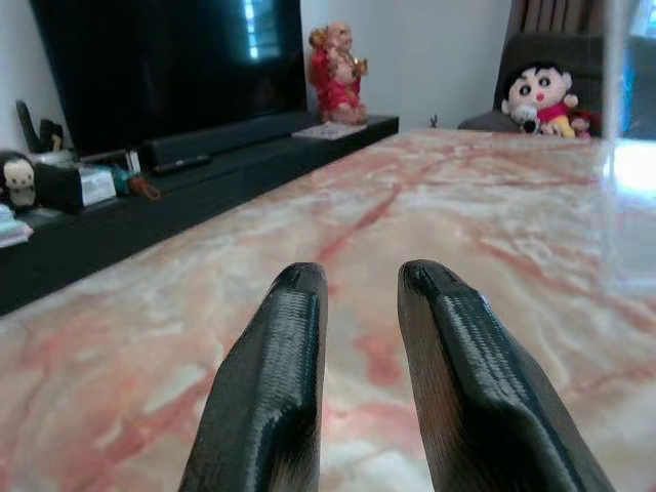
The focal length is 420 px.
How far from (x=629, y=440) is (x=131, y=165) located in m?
1.30

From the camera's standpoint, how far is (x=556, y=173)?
20.92 inches

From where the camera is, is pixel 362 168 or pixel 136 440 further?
pixel 362 168

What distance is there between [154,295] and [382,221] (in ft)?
0.71

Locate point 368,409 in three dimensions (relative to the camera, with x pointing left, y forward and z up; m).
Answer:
(-0.019, 0.203, -0.081)

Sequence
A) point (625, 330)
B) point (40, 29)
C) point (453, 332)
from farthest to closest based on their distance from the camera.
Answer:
1. point (40, 29)
2. point (625, 330)
3. point (453, 332)

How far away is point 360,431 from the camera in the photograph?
191 millimetres

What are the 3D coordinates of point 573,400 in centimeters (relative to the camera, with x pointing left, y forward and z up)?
(-11.8, 20.1, -7.6)

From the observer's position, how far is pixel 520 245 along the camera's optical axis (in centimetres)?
35.1

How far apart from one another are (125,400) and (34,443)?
0.04 m

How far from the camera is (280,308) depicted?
0.07 m

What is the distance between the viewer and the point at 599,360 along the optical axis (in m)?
0.23

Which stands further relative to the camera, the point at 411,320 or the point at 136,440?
the point at 136,440

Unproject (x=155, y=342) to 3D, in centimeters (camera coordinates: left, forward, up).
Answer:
(10.9, 26.0, -6.2)

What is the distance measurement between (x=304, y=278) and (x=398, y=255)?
10.55 inches

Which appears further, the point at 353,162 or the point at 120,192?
the point at 120,192

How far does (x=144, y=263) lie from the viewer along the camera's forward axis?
1.181ft

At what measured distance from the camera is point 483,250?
346 mm

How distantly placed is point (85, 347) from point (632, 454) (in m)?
0.29

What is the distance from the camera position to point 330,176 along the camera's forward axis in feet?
1.85

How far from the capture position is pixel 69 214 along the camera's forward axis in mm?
931

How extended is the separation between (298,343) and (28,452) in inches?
7.94

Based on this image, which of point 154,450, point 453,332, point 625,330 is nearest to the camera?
point 453,332
